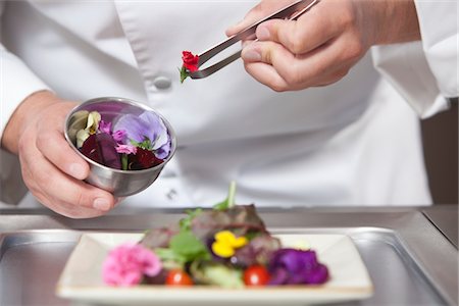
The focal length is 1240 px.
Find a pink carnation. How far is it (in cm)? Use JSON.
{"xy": [130, 265], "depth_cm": 88.7}
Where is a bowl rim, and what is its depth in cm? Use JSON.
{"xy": [123, 102], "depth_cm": 106.5}
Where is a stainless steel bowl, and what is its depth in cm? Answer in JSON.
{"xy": [103, 171], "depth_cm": 102.9}
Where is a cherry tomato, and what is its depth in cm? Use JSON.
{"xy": [177, 277], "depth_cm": 88.8}
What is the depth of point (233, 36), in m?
1.09
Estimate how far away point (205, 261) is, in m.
0.91
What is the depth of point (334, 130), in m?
1.40
